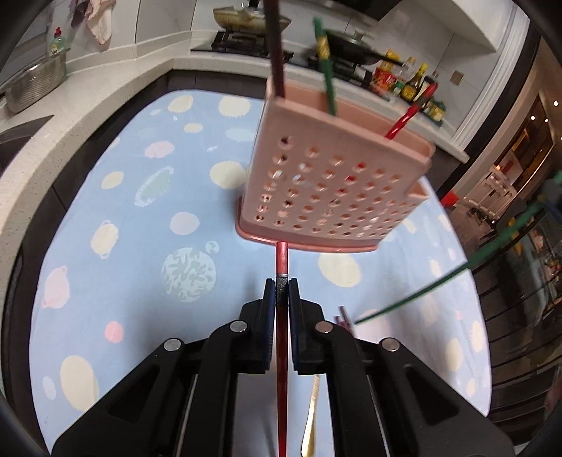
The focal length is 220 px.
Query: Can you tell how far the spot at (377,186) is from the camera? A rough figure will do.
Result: 17 cm
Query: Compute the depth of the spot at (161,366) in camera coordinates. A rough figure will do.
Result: 5 cm
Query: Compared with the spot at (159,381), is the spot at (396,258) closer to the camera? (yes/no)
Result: no
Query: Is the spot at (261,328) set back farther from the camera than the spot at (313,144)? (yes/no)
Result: no
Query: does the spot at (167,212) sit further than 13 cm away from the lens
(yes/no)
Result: yes
